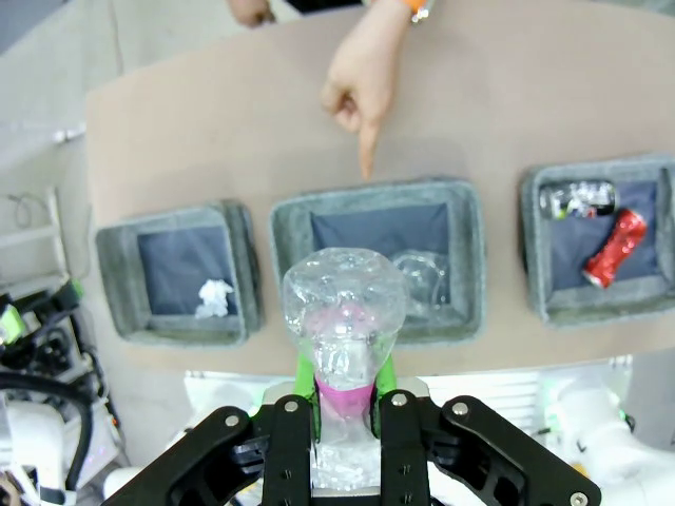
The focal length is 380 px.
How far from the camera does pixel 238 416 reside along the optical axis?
106 mm

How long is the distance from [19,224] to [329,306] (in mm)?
2779

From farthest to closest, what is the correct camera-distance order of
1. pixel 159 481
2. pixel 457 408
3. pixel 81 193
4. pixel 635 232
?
pixel 81 193 > pixel 635 232 > pixel 457 408 > pixel 159 481

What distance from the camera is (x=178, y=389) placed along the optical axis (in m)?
1.898

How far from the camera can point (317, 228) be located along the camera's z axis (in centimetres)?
59.0

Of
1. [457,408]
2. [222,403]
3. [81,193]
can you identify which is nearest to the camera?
[457,408]

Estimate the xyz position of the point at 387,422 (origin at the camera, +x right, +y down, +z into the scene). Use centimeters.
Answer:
(1.5, 4.5, 10.2)

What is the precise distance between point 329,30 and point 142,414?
7.537 feet

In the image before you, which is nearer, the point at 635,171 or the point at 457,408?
the point at 457,408

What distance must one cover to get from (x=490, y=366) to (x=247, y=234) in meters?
0.455

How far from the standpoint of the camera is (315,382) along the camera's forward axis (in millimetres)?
125

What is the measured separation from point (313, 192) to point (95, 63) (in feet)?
6.210

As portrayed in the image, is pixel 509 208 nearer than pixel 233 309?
Yes

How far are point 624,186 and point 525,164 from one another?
0.572 feet

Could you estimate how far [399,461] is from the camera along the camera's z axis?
0.087 m

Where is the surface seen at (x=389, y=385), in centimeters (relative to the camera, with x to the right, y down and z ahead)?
(1.8, 4.0, 12.2)

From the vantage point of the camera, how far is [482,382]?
29.27 inches

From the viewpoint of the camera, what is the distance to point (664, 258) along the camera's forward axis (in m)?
0.459

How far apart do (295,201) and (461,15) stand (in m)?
0.385

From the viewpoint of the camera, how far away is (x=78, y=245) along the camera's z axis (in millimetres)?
1842

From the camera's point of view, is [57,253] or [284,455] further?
[57,253]

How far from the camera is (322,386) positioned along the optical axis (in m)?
0.123

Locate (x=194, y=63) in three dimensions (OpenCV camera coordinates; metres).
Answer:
(-0.246, -0.350, 0.580)
